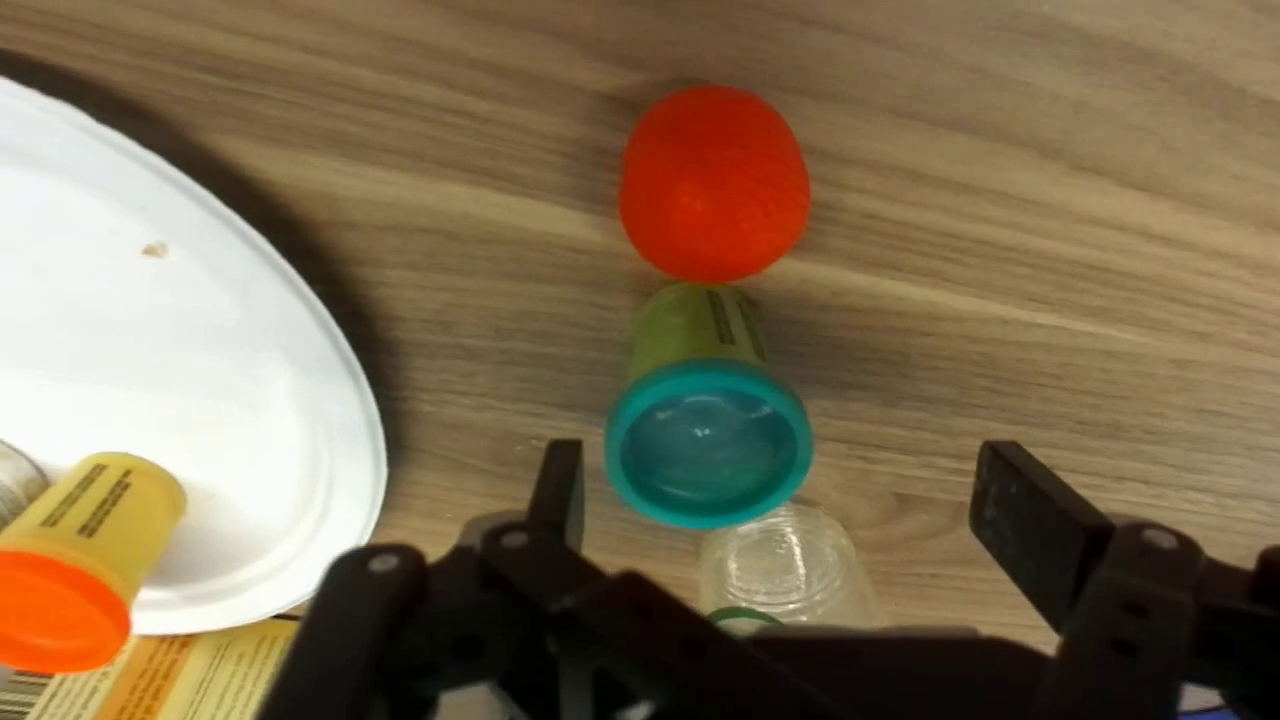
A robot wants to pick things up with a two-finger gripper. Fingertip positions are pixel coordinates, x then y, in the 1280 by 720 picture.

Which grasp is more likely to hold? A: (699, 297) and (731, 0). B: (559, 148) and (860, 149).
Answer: B

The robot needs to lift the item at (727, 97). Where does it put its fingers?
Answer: [[576, 201], [844, 136]]

